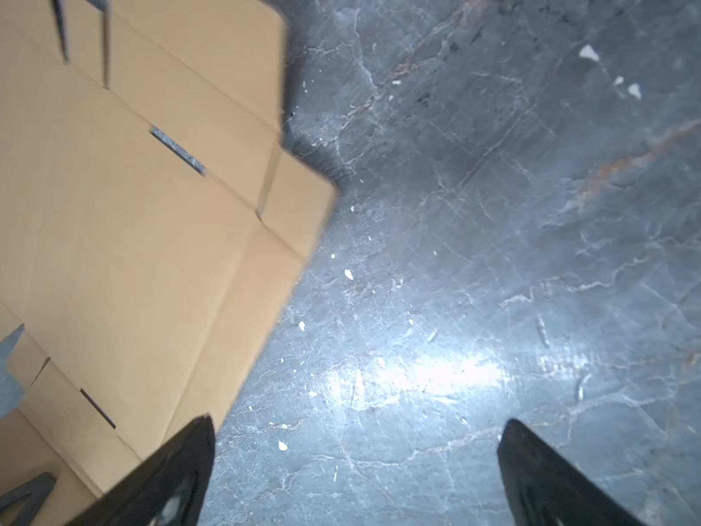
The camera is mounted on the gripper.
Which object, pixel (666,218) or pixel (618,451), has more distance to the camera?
pixel (618,451)
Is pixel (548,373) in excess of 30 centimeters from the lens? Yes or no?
No.
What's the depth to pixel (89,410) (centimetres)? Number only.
32.1
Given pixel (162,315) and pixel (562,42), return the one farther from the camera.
pixel (162,315)
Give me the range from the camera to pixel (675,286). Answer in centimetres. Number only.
12.8
